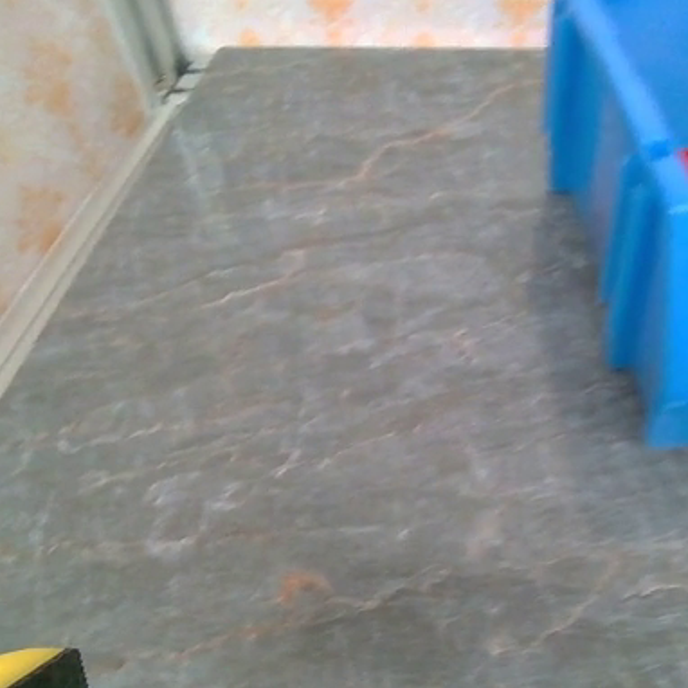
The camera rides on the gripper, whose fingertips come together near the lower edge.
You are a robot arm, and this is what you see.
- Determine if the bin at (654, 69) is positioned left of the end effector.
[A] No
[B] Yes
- A
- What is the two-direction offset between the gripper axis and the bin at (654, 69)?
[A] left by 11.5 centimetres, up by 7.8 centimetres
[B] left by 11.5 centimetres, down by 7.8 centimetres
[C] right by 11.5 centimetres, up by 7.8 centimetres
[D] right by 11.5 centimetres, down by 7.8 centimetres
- C
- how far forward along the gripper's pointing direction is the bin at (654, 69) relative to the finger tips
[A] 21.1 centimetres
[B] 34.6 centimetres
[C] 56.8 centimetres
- B
